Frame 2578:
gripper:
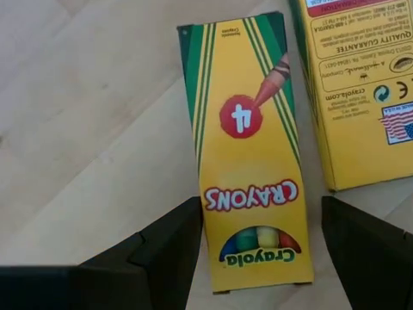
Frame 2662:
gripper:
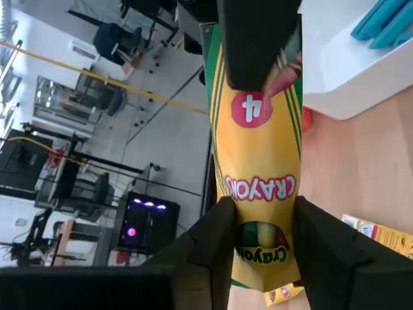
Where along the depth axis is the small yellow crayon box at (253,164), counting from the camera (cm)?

9.4 cm

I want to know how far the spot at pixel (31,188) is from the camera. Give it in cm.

272.1 cm

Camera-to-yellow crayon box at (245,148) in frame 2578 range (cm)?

9.3 cm

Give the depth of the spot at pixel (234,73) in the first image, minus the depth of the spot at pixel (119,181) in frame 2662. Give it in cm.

-339.6 cm

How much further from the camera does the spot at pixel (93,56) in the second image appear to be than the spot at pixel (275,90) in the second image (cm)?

460.9 cm

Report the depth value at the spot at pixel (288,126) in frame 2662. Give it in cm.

9.3 cm

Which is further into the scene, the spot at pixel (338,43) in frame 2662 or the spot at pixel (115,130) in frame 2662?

The spot at pixel (115,130) in frame 2662

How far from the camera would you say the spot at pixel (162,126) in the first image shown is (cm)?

10.1 cm

